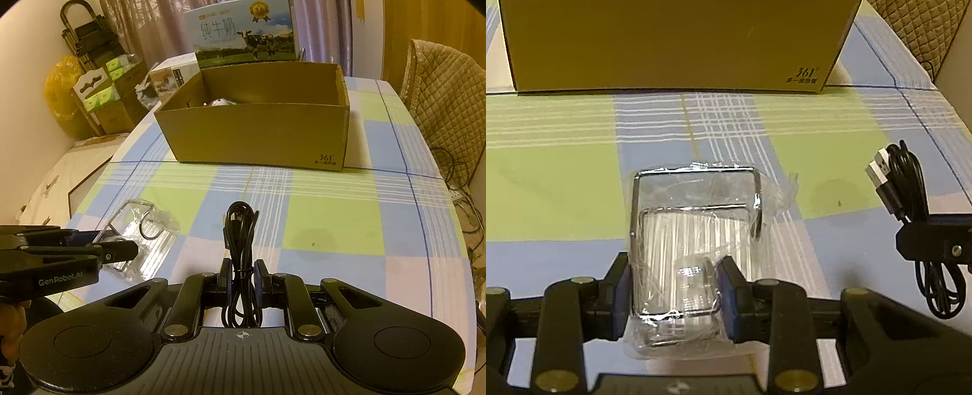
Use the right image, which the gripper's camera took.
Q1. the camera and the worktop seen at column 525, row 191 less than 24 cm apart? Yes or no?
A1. no

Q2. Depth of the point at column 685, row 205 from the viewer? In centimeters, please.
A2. 17.2

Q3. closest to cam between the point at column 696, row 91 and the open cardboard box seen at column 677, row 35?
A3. open cardboard box seen at column 677, row 35

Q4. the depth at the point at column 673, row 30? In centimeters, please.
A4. 34.4

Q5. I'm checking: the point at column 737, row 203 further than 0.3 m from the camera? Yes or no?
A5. no

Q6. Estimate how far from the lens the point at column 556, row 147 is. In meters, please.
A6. 0.339

